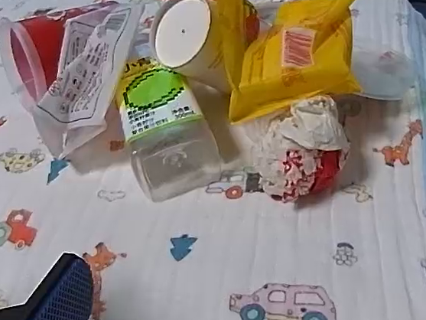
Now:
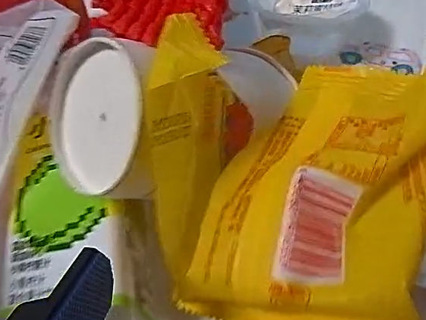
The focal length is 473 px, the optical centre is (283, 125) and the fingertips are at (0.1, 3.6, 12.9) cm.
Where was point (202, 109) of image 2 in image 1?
[234, 20]
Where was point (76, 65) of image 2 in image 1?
[166, 9]
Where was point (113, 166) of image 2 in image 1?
[192, 49]
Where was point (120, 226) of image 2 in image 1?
[191, 93]
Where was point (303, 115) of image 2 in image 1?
[282, 21]
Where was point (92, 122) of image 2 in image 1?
[176, 35]
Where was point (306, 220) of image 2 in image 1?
[292, 45]
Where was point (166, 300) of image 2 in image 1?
[222, 123]
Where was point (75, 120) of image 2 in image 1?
[163, 38]
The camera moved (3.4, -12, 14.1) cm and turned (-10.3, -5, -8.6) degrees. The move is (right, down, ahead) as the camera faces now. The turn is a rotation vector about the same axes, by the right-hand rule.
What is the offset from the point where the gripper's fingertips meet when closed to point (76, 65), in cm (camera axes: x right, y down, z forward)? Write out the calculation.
In image 1: (166, 9)
Lens distortion: significant, but it mostly cancels in the depth
Corrected for the turn = (166, 9) rotated by (10.3, 5, 8.6) degrees = (229, -98)
Shift in y = -98 - 65 = -163 px
Pixels from centre = -98 - 125 = -223 px
Depth = (focal length * move down - pixels from centre * move ahead) / shift = (473 * (-12) - (-223) * 14.1) / (-163) = (-5676 - (-3144.3)) / (-163) = -2531.7 / (-163) = 15.5 cm
Right of the camera ~ -7.3 cm
Down from the camera ~ -2.1 cm
From the fingertips = (right, down, depth) - fingertips = (-7.3, -2.1, 15.5) - (0.1, 3.6, 12.9) = (-7.4, -5.7, 2.6) cm
Between the fingers? no
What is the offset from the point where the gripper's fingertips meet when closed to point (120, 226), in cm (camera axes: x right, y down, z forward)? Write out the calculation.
In image 1: (191, 93)
Lens distortion: significant, but it mostly cancels in the depth
Corrected for the turn = (191, 93) rotated by (10.3, 5, 8.6) degrees = (243, -4)
Shift in y = -4 - 226 = -230 px
Pixels from centre = -4 - 125 = -129 px
Depth = (focal length * move down - pixels from centre * move ahead) / shift = (473 * (-12) - (-129) * 14.1) / (-230) = (-5676 - (-1818.9)) / (-230) = -3857.1 / (-230) = 16.8 cm
Right of the camera ~ -6.1 cm
Down from the camera ~ 3.8 cm
From the fingertips = (right, down, depth) - fingertips = (-6.1, 3.8, 16.8) - (0.1, 3.6, 12.9) = (-6.2, 0.2, 3.9) cm
Between the fingers? no
